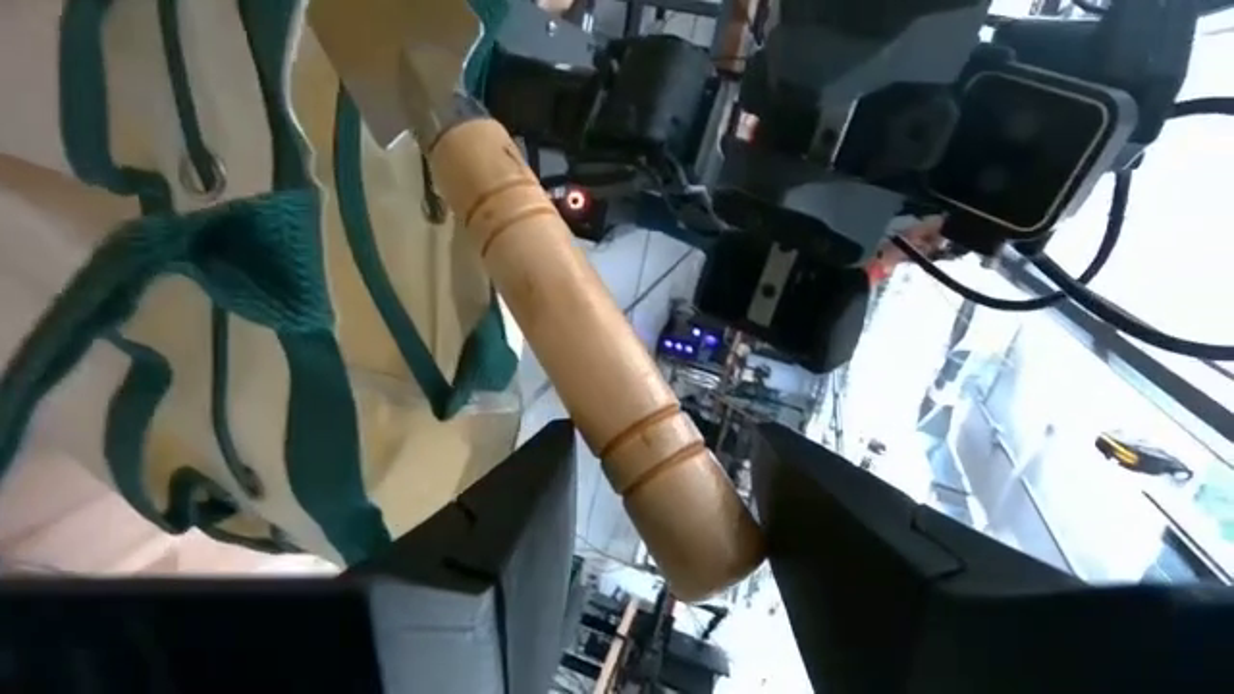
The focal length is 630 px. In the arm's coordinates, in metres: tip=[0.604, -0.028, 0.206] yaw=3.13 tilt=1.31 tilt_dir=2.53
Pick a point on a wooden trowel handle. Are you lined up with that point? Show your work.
Wooden trowel handle: pixel (577, 386)
Where the gripper would land if lowered vertically: (58, 268)
Offset right in the image ~ 0.000 m
Offset up in the image ~ 0.013 m (as if seen from straight overhead; perspective puts the point's pixel below the landing spot)
Image right, in the arm's axes = (cos(yaw), sin(yaw)) = (cos(3.13), sin(3.13)) = (-1.000, 0.012)
Image up, in the arm's axes = (-sin(yaw), cos(yaw)) = (-0.012, -1.000)
Move = offset right * image right + offset up * image up = 0.000 * (-1.000, 0.012) + 0.013 * (-0.012, -1.000) = (0.000, -0.013) m
Goal = tip + move = (0.604, -0.028) + (0.000, -0.013) = (0.604, -0.041) m
Length of the move = sqrt(0.000**2 + (-0.013)**2) = 0.013 m
Lined up (within 0.02 m)? 0.013 < 0.02, so yes
